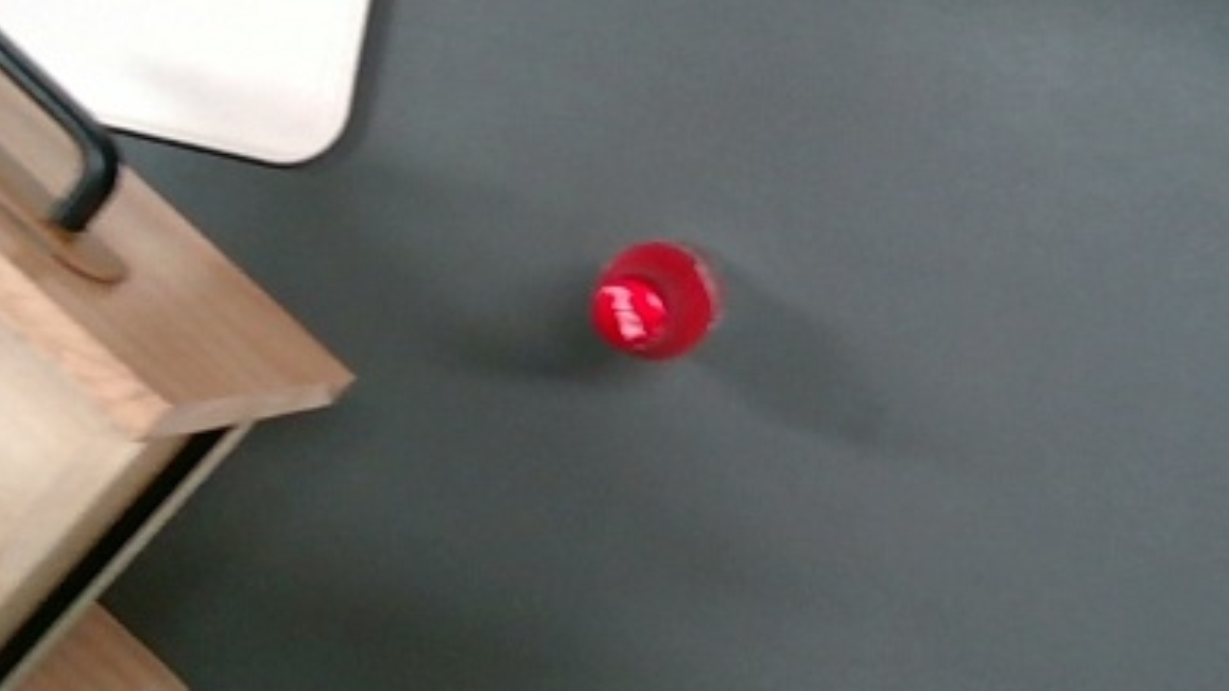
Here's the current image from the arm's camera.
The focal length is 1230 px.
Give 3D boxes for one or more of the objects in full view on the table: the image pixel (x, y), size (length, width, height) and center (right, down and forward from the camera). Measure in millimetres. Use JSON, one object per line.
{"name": "red bottle", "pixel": [654, 300], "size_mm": [45, 41, 191], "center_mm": [26, -22, 554]}

